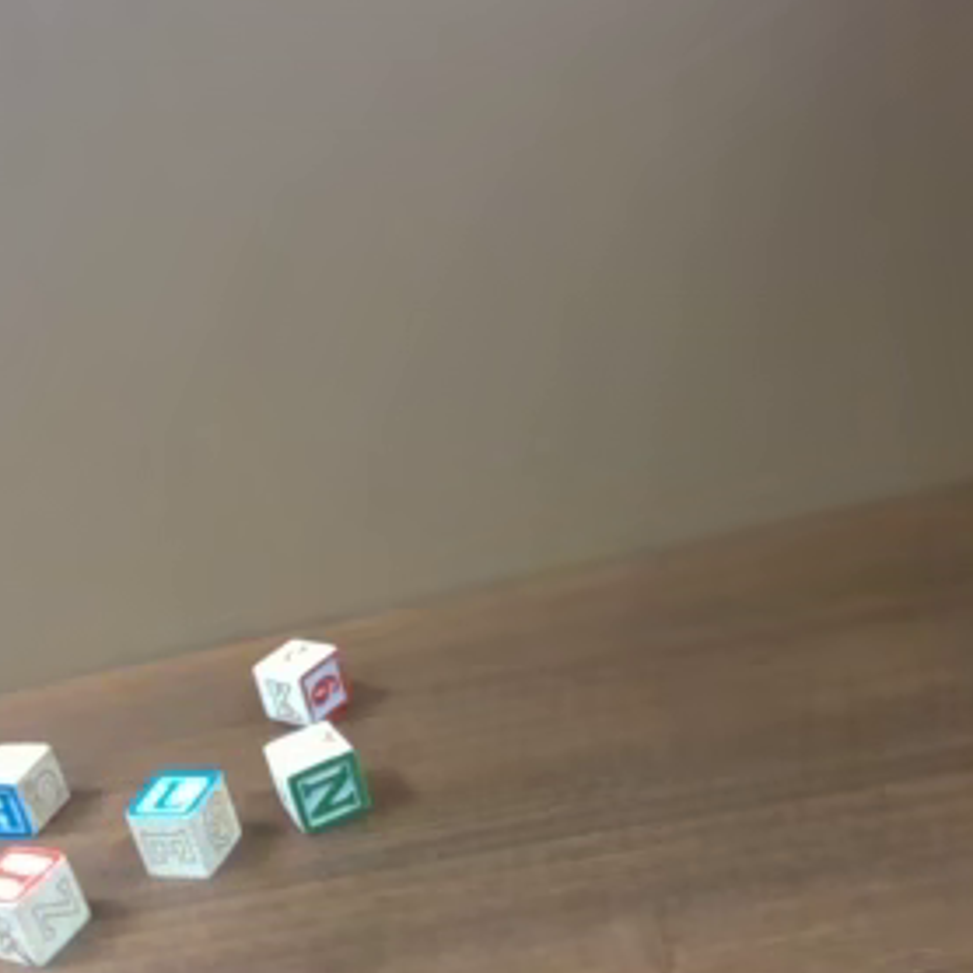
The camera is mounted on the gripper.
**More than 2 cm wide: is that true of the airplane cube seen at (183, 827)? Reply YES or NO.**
YES

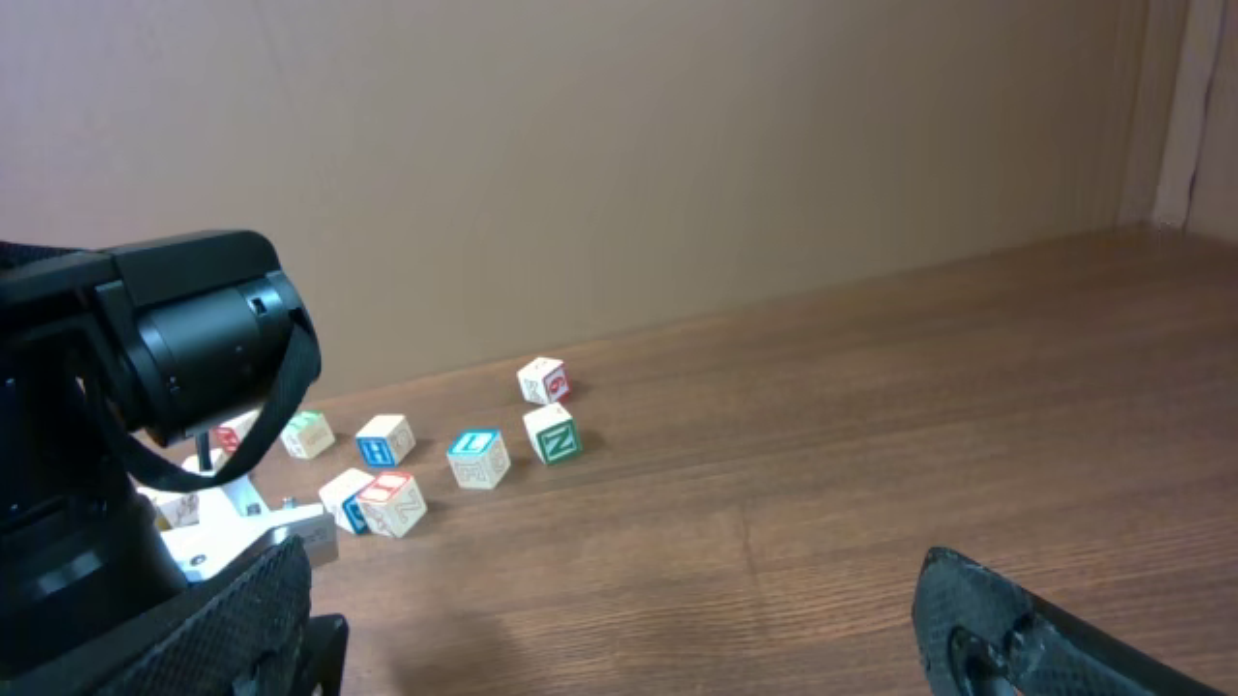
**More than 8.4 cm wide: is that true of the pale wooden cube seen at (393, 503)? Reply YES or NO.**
NO

